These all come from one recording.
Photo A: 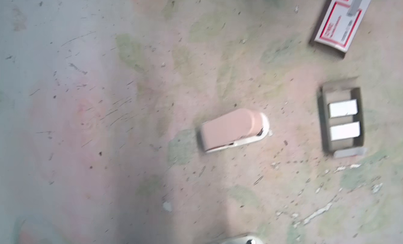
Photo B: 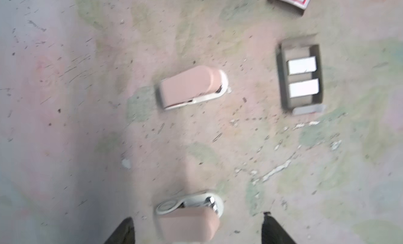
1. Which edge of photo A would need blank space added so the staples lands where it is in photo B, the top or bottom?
bottom
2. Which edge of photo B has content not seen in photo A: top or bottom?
bottom
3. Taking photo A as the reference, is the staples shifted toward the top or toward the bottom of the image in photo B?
toward the top
